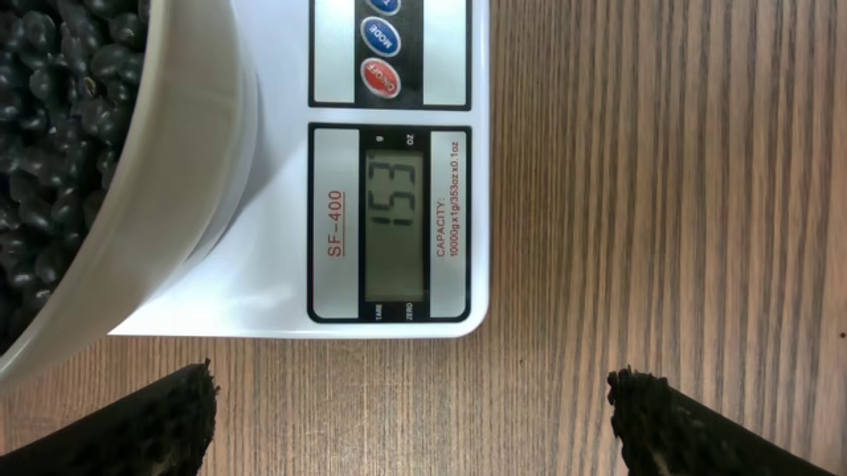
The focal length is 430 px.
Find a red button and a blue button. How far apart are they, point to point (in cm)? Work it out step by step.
Red button: pixel (380, 78), depth ≈ 14.8 cm
Blue button: pixel (380, 37), depth ≈ 14.8 cm
Difference across the image ≈ 1.4 cm
Depth difference = 14.8 − 14.8 = 0.0 cm
Straight-line distance = √(difference across the image² + depth difference²) = √(1.4² + 0.0²) = 1.4 cm
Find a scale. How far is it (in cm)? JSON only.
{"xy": [348, 257], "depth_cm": 14.6}
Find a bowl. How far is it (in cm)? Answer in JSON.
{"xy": [113, 277], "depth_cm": 8.4}
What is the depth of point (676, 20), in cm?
16.3
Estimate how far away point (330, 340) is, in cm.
16.8
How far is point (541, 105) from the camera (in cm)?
16.5
